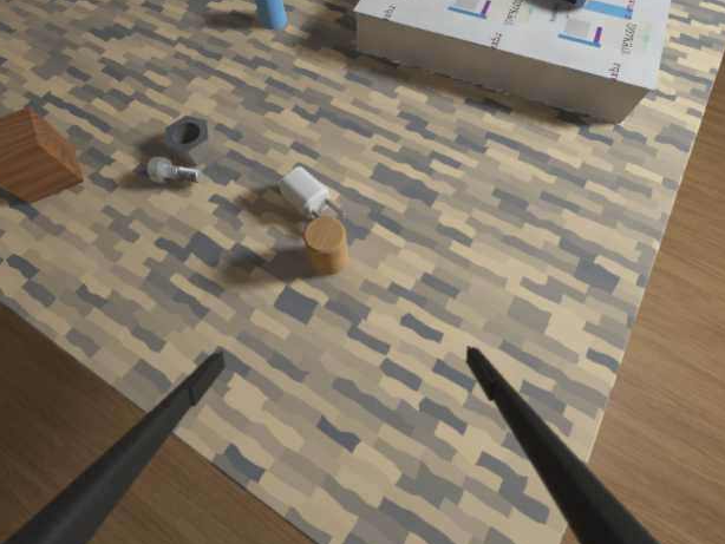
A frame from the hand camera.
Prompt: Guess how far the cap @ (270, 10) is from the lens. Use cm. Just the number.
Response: 31.6

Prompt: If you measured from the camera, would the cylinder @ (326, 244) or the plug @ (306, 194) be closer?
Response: cylinder

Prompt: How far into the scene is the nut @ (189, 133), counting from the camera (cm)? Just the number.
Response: 27.7

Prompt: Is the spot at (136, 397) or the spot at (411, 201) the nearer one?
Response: spot at (136, 397)

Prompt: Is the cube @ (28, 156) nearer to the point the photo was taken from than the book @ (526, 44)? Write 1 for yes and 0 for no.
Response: 1

